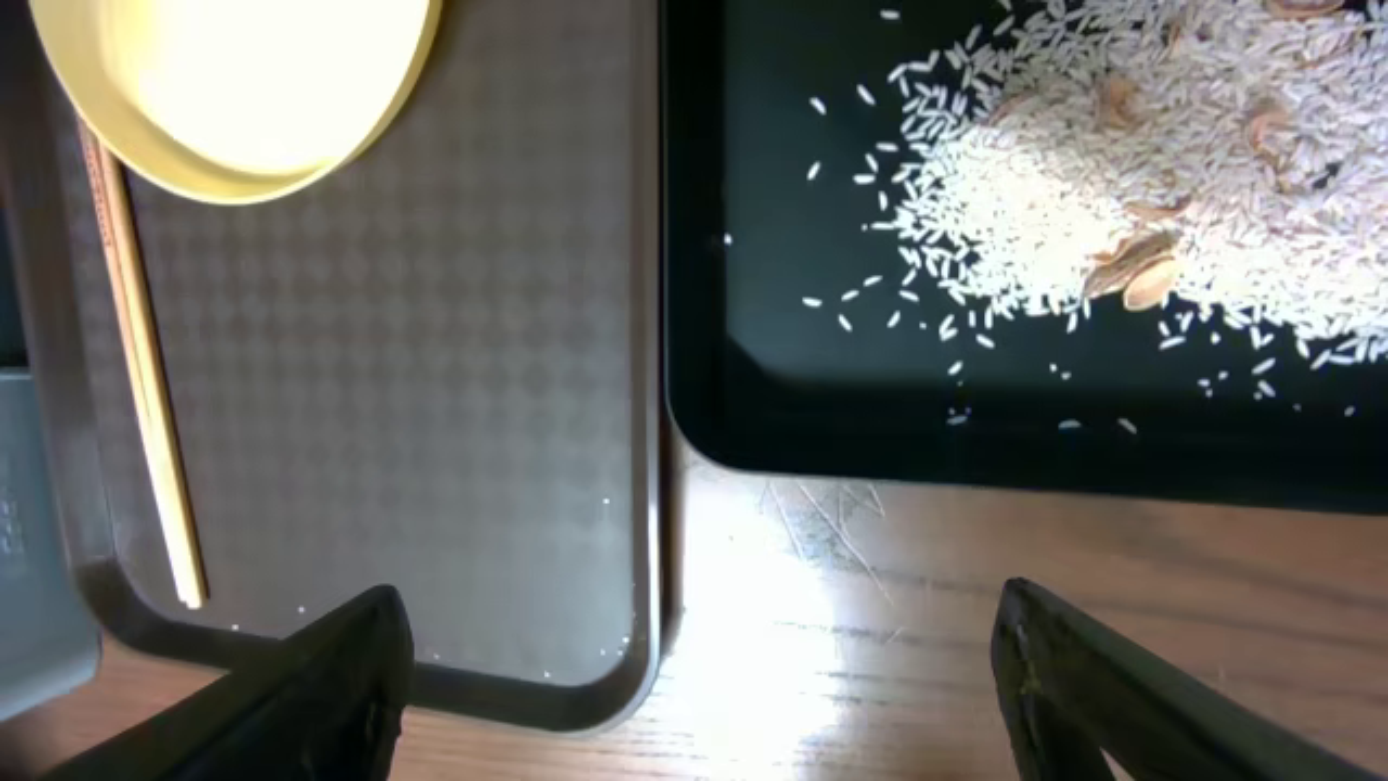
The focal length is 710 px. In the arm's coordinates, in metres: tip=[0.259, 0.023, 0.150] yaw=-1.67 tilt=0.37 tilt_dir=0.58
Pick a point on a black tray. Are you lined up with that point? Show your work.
Black tray: pixel (803, 398)
Going straight down, the gripper lands at: (797, 425)
Offset right in the image ≈ 0.002 m
Offset up in the image ≈ 0.009 m
Image right, in the arm's axes = (cos(yaw), sin(yaw)) = (cos(-1.67), sin(-1.67)) = (-0.099, -0.995)
Image up, in the arm's axes = (-sin(yaw), cos(yaw)) = (0.995, -0.099)
Move = offset right × image right + offset up × image up = 0.002 × (-0.099, -0.995) + 0.009 × (0.995, -0.099) = (0.009, -0.003) m
Goal = tip + move = (0.259, 0.023) + (0.009, -0.003) = (0.268, 0.020) m
Length of the move = √(0.009² + (-0.003)²) = 0.009 m
Lined up (within 0.02 m)? 0.009 < 0.02, so yes
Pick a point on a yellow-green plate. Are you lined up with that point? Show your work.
Yellow-green plate: pixel (233, 94)
Going straight down, the gripper lands at: (797, 425)
Offset right in the image ≈ -0.230 m
Offset up in the image ≈ 0.126 m
Image right, in the arm's axes = (cos(yaw), sin(yaw)) = (cos(-1.67), sin(-1.67)) = (-0.099, -0.995)
Image up, in the arm's axes = (-sin(yaw), cos(yaw)) = (0.995, -0.099)
Move = offset right × image right + offset up × image up = -0.230 × (-0.099, -0.995) + 0.126 × (0.995, -0.099) = (0.148, 0.216) m
Goal = tip + move = (0.259, 0.023) + (0.148, 0.216) = (0.407, 0.239) m
Length of the move = √(0.148² + 0.216²) = 0.262 m
Lined up (within 0.02 m)? 0.262 ≥ 0.02, so no
